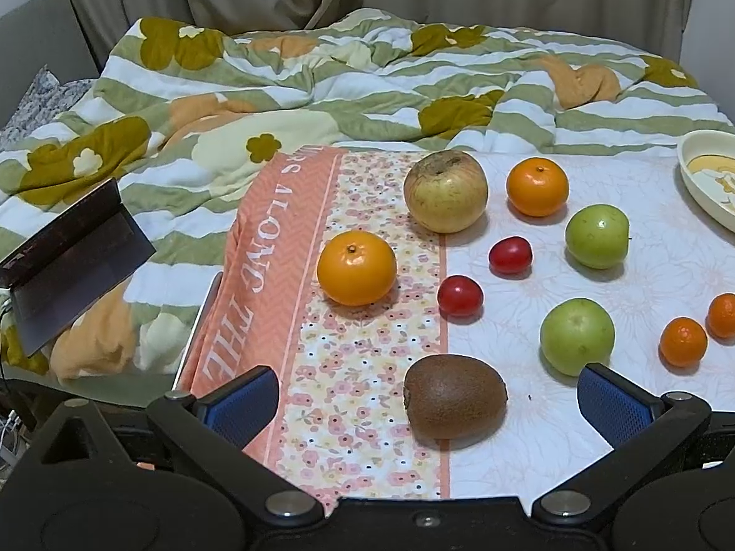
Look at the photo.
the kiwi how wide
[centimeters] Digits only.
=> 6.2
